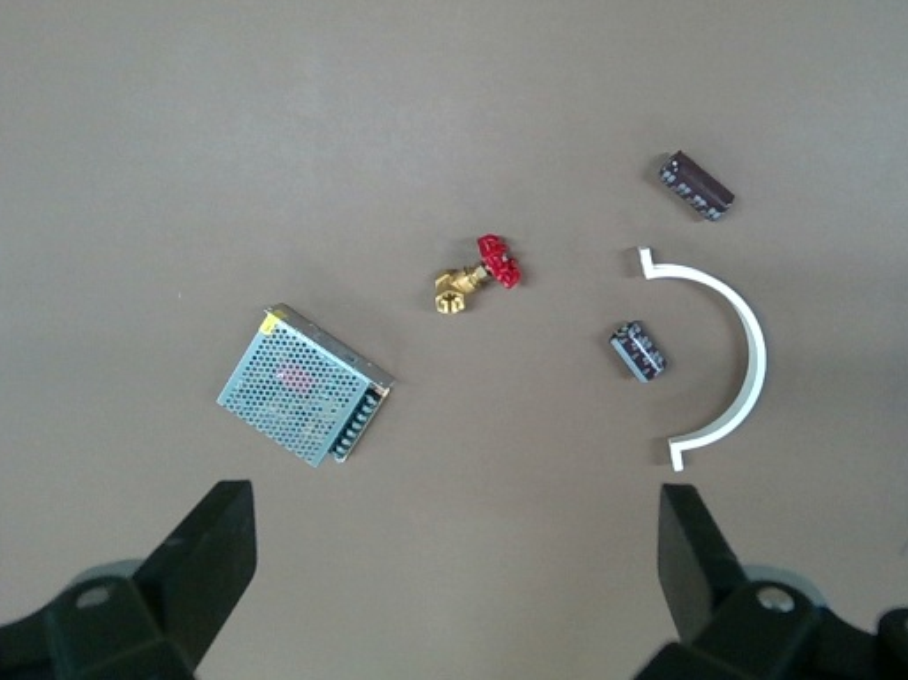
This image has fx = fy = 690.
- In order to align with the capacitors at x=639, y=351, should the arm translate left or right?
A. left
B. right
- B
- Would you say the valve at x=480, y=273 is less than 84 centimetres from the gripper's fingertips?
A. Yes
B. No
- A
- How far must I push the gripper forward so the fingertips line up with the capacitors at x=639, y=351?
A. 25.6 centimetres
B. 15.5 centimetres
C. 70.3 centimetres
D. 42.4 centimetres
- D
